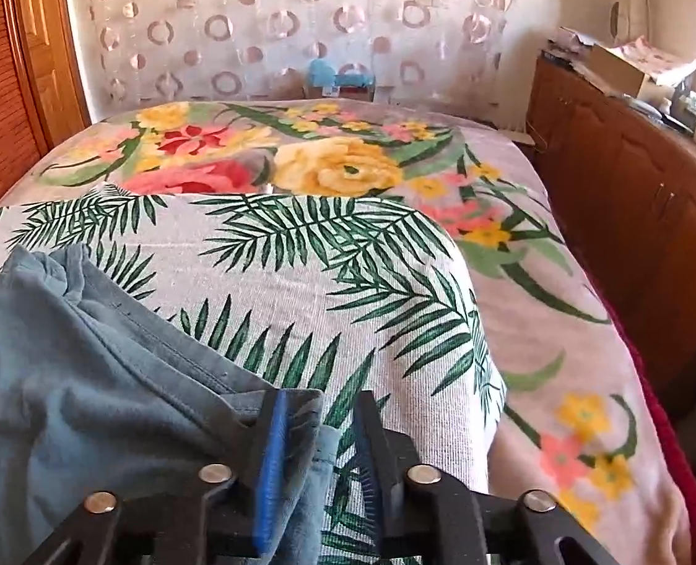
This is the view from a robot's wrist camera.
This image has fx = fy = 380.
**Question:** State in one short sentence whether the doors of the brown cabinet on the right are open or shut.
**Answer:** The cabinet doors are shut.

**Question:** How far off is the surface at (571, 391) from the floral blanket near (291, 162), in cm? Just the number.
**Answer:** 71.9

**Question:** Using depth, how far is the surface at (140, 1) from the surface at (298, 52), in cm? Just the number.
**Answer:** 89.2

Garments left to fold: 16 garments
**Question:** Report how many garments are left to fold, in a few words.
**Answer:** 16 garments

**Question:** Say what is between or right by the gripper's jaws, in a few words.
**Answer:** the edge of a blue-grey cloth

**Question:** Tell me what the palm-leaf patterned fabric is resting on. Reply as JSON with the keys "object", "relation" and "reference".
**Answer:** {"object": "palm-leaf patterned fabric", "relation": "on", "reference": "bed with a flowered blanket"}

